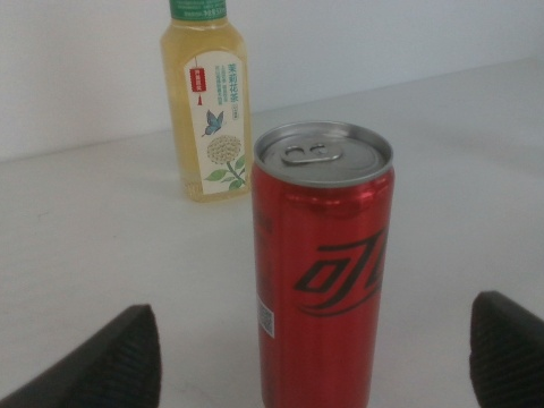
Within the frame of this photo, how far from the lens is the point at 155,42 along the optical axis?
0.515 meters

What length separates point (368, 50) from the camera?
62.3 centimetres

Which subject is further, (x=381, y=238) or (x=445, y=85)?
(x=445, y=85)

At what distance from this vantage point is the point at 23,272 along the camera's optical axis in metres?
0.378

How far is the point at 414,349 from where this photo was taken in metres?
0.300

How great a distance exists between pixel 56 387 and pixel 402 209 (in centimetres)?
38.0

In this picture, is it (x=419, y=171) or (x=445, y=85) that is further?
(x=445, y=85)

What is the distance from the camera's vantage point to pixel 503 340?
3.91 inches

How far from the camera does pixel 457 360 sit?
0.290m

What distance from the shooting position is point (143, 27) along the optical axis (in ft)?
1.648

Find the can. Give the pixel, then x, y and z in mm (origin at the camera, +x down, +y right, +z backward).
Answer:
(322, 282), at (30, 19, -196)

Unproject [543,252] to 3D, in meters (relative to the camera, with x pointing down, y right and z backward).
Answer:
(0.036, 0.202, -0.373)

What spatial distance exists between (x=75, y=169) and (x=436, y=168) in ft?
1.154

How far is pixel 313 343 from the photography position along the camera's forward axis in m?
0.219

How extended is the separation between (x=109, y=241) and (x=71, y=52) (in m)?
0.198

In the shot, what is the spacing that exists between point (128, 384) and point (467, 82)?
0.707m

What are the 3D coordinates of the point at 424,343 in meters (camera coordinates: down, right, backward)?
(0.084, 0.091, -0.303)

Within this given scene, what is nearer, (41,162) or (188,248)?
(188,248)
